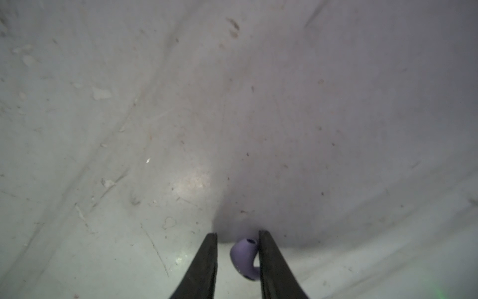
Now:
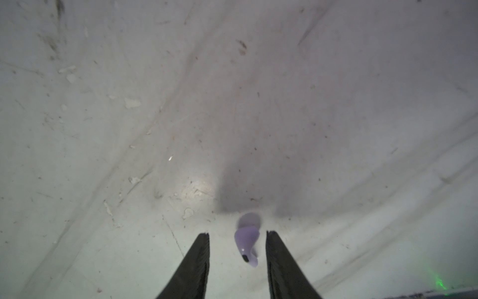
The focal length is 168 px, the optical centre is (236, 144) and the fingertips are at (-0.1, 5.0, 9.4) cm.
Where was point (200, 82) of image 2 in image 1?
[182, 70]
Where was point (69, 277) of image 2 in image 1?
[43, 281]
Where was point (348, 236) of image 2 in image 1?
[352, 258]
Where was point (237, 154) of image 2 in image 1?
[226, 159]
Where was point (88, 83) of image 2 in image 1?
[48, 67]
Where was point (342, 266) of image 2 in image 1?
[342, 289]
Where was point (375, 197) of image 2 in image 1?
[388, 217]
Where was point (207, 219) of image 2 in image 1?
[190, 230]
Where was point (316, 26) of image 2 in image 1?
[328, 4]
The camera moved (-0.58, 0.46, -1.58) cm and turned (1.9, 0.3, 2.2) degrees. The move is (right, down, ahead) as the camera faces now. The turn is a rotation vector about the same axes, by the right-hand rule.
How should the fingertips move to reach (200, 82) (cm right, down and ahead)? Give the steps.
Same point in image 1: (182, 70)
Lens distortion: small
Corrected for the turn = (182, 70) rotated by (-1.9, -0.3, -2.2) degrees = (179, 79)
Shift in x = 179 − 200 = -21 px
Pixels from centre = 179 − 236 = -57 px
Depth = (focal length × move right − pixels from centre × move ahead) ÷ shift = (168 × (-0.58) − (-57) × (-1.58)) ÷ (-21) = (-97.44 − 90.06) ÷ (-21) = -187.5 ÷ (-21) = 8.9 cm
Right of the camera ≈ -1.9 cm
Down from the camera ≈ -3.1 cm
From the fingertips = (right, down, depth) − fingertips = (-1.9, -3.1, 8.9) − (-0.1, 5.0, 9.4) = (-1.8, -8.1, -0.5) cm
Would the fingertips close on that exact spot? no
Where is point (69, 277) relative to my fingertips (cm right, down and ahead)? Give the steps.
Same point in image 1: (43, 281)
Lens distortion: small
Corrected for the turn = (43, 281) rotated by (-1.9, -0.3, -2.2) degrees = (41, 299)
Shift in x = 41 − 69 = -28 px
Pixels from centre = 41 − 236 = -195 px
Depth = (focal length × move right − pixels from centre × move ahead) ÷ shift = (168 × (-0.58) − (-195) × (-1.58)) ÷ (-28) = (-97.44 − 308.1) ÷ (-28) = -405.54 ÷ (-28) = 14.5 cm
Right of the camera ≈ -14.4 cm
Down from the camera ≈ 10.8 cm
From the fingertips = (right, down, depth) − fingertips = (-14.4, 10.8, 14.5) − (-0.1, 5.0, 9.4) = (-14.3, 5.8, 5.1) cm
Would the fingertips close on that exact spot? no
